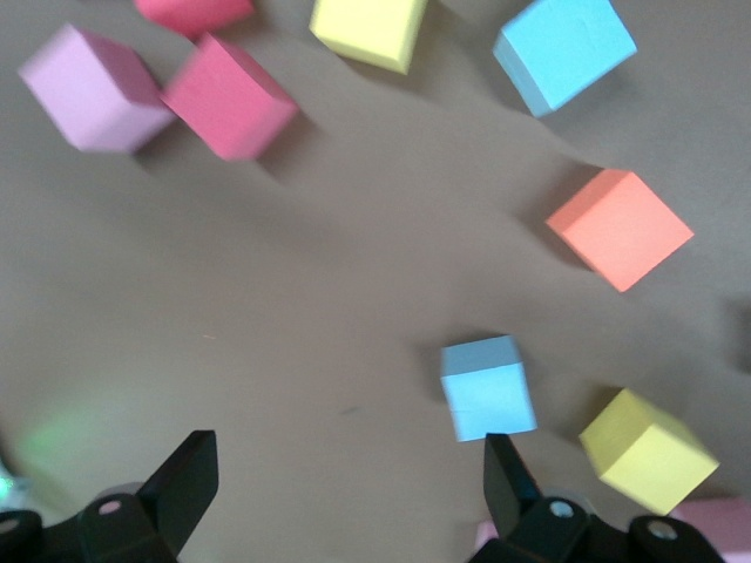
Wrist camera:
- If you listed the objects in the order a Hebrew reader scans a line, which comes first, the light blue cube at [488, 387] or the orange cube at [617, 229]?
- the orange cube
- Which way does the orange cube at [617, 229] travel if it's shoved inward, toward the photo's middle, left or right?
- left
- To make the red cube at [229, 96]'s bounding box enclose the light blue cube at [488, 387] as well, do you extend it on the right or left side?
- right
